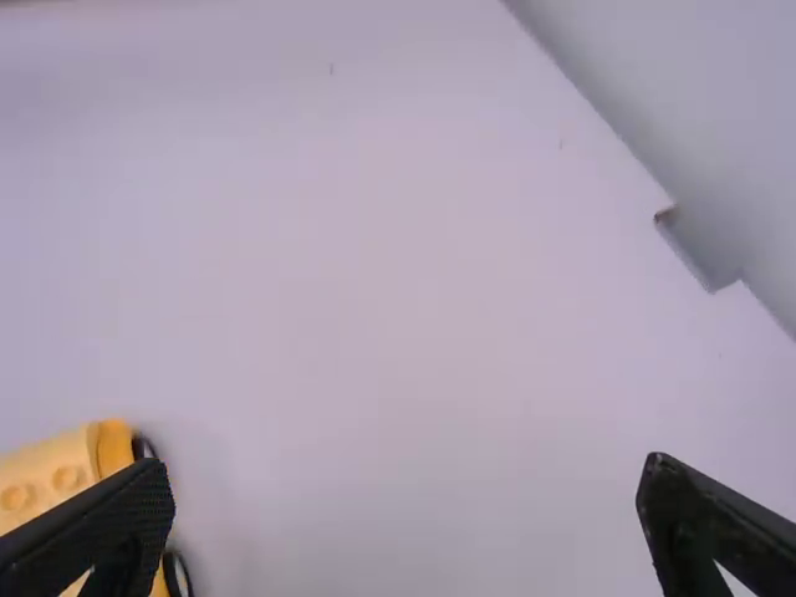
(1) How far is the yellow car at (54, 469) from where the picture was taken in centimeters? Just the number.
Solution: 17.5
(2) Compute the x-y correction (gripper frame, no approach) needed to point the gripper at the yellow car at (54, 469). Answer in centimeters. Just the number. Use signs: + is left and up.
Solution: (12.6, -5.7)
